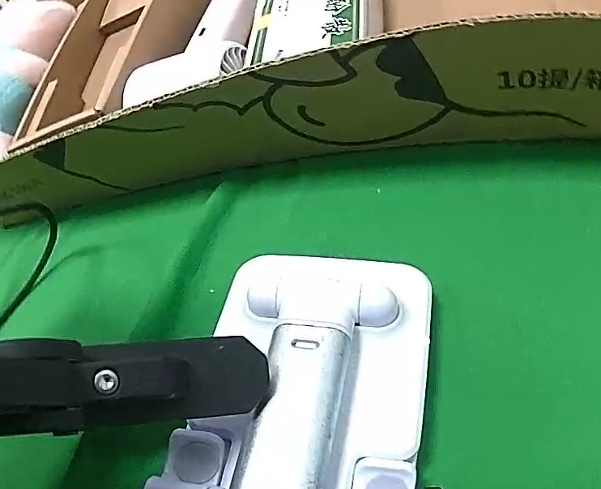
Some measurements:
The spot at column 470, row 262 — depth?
Roughly 178 mm.
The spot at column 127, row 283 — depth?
Roughly 244 mm.
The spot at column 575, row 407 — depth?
Roughly 127 mm.
